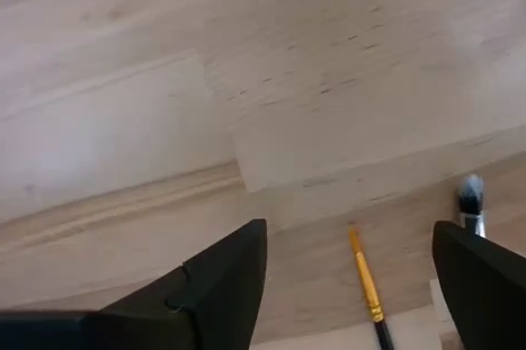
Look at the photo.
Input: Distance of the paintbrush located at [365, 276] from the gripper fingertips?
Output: 1.8 cm, roughly.
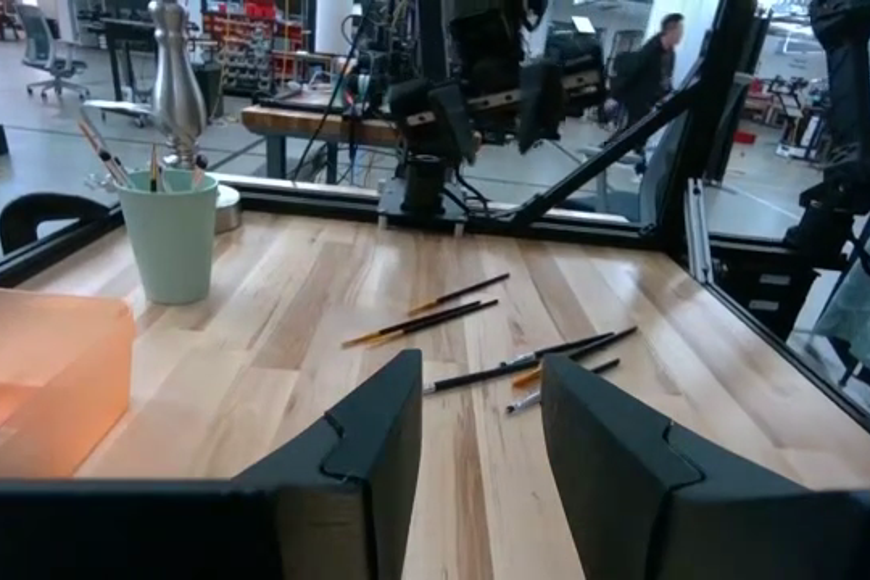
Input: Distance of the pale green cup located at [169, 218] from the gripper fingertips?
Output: 41.2 cm, roughly.
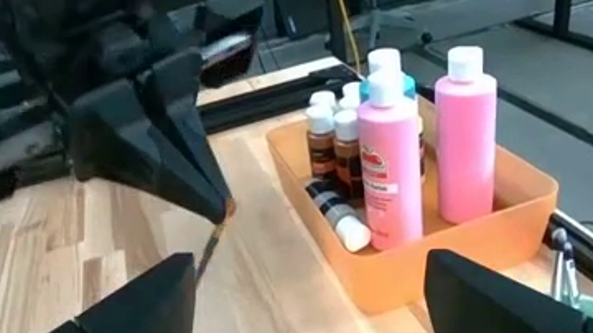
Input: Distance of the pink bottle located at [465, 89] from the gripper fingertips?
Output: 37.4 cm, roughly.
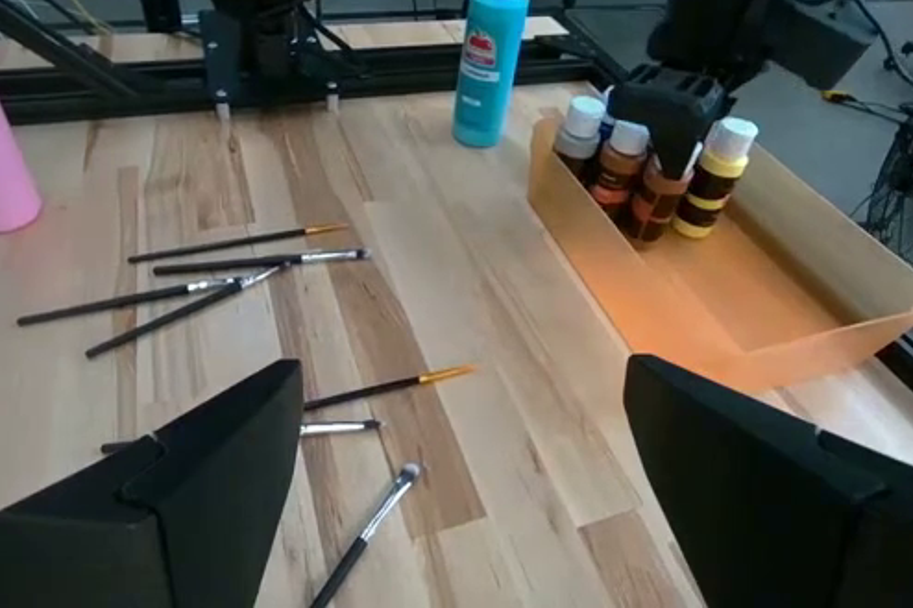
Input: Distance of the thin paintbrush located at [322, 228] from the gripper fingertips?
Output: 37.7 cm, roughly.
